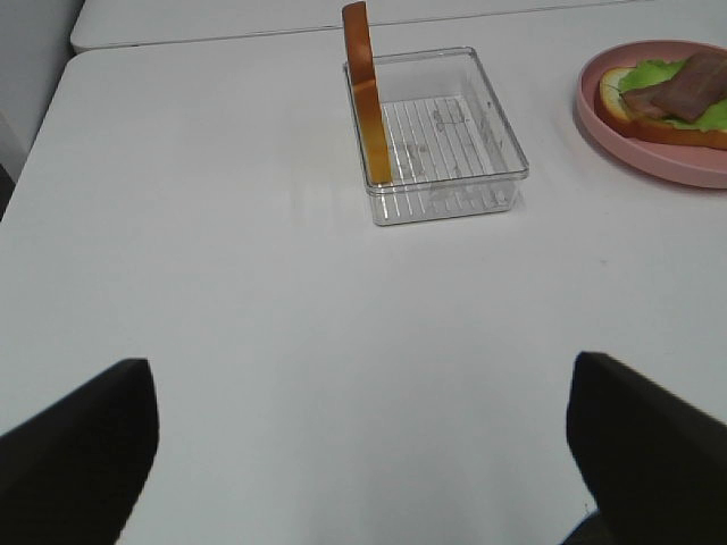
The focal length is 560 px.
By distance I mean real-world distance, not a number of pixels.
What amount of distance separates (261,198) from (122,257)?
0.420 feet

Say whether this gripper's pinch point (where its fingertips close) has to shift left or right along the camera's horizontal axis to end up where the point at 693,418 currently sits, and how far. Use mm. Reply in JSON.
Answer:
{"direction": "right", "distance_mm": 53}

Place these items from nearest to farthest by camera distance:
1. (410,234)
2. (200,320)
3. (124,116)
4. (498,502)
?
(498,502)
(200,320)
(410,234)
(124,116)

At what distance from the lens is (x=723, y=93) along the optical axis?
517 mm

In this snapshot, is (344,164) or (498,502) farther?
(344,164)

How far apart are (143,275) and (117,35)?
15.54 inches

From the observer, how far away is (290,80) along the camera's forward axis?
63.2cm

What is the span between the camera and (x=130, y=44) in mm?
689

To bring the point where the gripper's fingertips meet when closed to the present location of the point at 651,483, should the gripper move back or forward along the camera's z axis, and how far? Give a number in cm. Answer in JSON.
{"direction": "back", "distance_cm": 2.9}

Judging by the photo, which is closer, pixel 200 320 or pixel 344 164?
pixel 200 320

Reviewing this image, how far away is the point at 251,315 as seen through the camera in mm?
429

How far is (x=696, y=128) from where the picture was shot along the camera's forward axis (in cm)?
51.4

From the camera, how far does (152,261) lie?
46.7cm

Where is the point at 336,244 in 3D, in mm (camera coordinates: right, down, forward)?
(-21, -3, 473)

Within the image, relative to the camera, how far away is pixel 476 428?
1.200ft

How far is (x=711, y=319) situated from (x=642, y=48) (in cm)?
32.4

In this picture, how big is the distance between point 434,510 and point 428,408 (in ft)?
0.208

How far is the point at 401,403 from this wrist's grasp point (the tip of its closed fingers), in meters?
0.269

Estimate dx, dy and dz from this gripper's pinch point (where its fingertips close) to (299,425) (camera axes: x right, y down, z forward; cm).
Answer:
(-4.1, 8.5, 25.0)

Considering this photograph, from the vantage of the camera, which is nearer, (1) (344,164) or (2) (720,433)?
(2) (720,433)

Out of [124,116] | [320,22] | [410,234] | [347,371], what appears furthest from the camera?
[320,22]

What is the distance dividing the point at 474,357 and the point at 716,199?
27.4 centimetres

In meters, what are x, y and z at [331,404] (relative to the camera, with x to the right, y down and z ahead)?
(-0.020, 0.106, 0.380)

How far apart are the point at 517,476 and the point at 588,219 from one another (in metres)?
0.235

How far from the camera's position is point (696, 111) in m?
0.509

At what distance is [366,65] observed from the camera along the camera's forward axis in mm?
444

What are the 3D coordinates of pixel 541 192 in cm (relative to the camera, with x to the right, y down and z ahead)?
(16.2, -5.0, 50.5)
